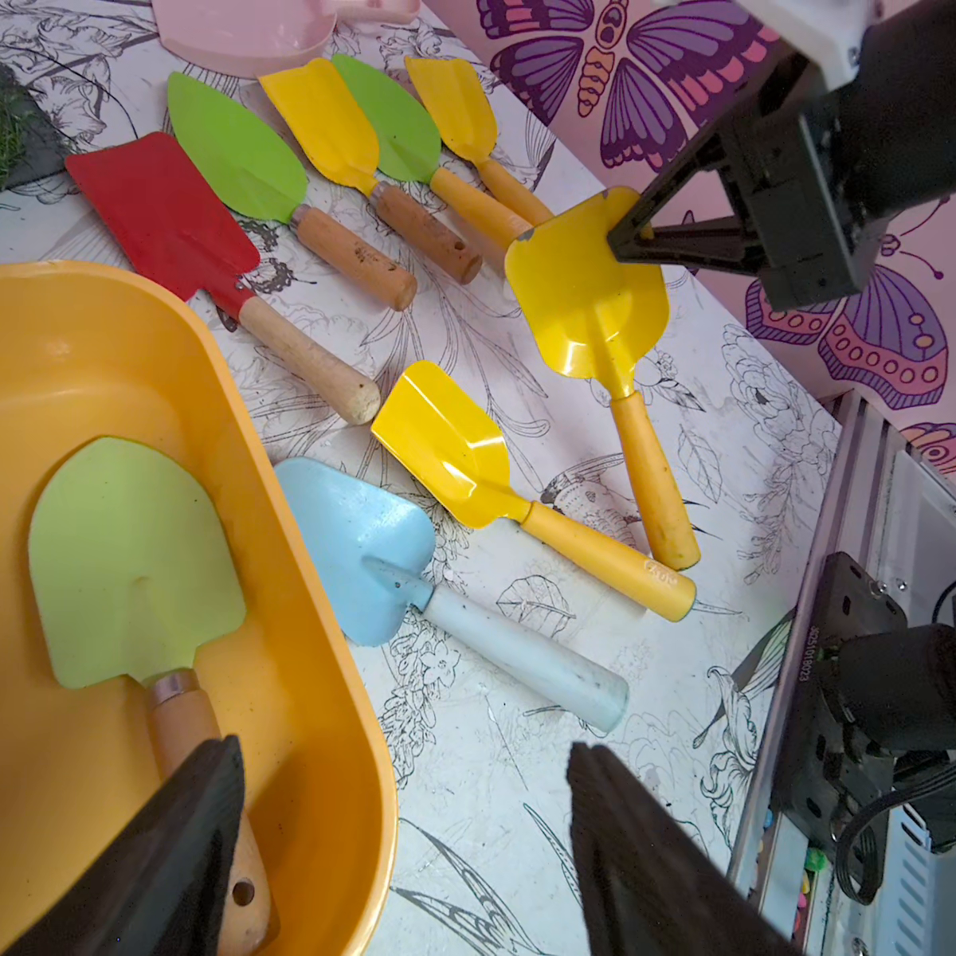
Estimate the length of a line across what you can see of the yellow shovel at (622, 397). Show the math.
True size ≈ 19.2 cm
Opposite edges: (565, 212), (675, 568)
Size in pixels = √((675 - 565)² + (568 - 212)²) = 373 px
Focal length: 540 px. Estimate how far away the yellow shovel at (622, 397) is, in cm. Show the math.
Distance from the camera = focal length · true size / size in pixels = 540 · 19.2 / 373 = 27.8 cm
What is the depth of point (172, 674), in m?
0.201
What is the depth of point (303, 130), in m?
0.348
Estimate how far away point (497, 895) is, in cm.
22.9
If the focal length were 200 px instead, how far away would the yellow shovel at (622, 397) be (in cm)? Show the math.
Distance from the camera = focal length · true size / size in pixels = 200 · 19.2 / 373 = 10.3 cm
